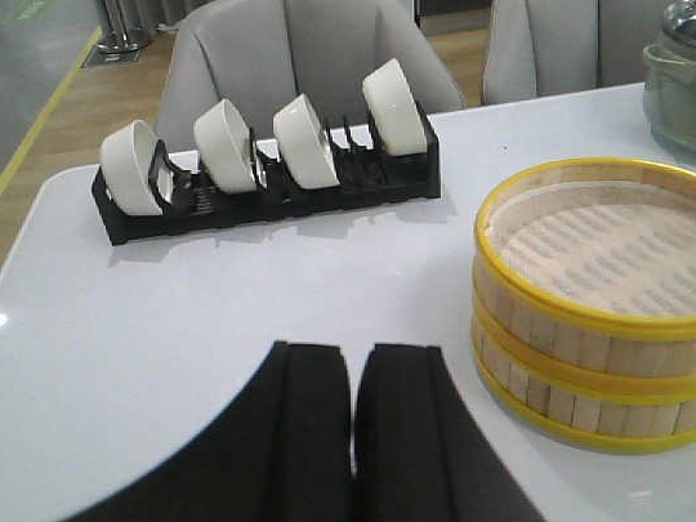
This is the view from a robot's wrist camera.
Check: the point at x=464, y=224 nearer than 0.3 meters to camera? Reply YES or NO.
NO
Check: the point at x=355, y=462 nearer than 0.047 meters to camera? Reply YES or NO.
NO
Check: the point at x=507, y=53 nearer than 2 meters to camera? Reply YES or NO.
YES
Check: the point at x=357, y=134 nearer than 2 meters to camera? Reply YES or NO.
YES
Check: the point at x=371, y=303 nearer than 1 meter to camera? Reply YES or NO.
YES
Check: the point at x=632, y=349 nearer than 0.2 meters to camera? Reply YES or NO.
NO
